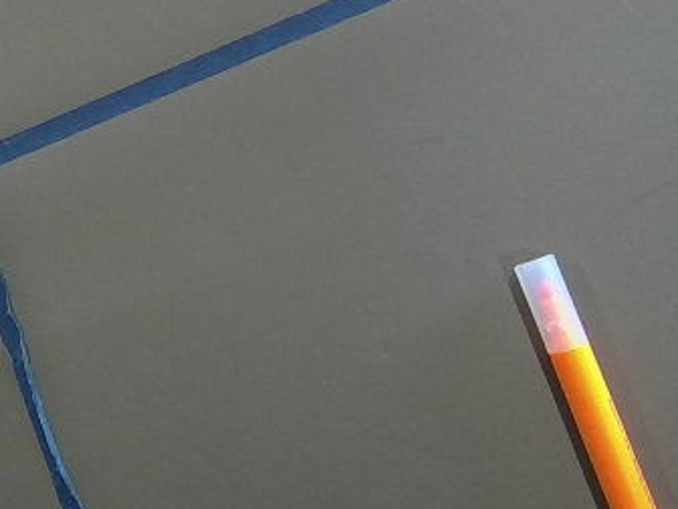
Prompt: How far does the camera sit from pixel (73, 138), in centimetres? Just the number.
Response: 38.4

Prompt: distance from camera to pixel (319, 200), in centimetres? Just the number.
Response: 38.2

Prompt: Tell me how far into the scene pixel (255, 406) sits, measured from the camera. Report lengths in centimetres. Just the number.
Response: 37.9

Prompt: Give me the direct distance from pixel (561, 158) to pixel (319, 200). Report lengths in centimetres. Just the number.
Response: 9.6

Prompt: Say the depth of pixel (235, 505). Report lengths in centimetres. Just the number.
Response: 37.7

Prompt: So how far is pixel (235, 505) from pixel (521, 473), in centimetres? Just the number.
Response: 11.3

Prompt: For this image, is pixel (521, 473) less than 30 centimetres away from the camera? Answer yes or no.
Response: no

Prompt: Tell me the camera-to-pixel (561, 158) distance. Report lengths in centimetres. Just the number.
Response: 38.2

